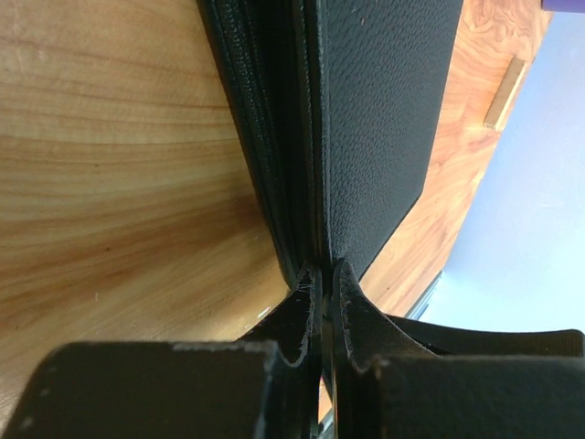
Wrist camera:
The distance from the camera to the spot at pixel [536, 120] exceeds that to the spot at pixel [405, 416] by 56.7 centimetres.
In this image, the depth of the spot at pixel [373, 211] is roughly 16.4 centimetres.
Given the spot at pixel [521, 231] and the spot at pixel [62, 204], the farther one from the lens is the spot at pixel [521, 231].
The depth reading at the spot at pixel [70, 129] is 7.4 centimetres.
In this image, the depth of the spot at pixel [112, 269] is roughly 9.5 centimetres.
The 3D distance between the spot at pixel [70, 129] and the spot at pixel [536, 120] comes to 69.3 centimetres.
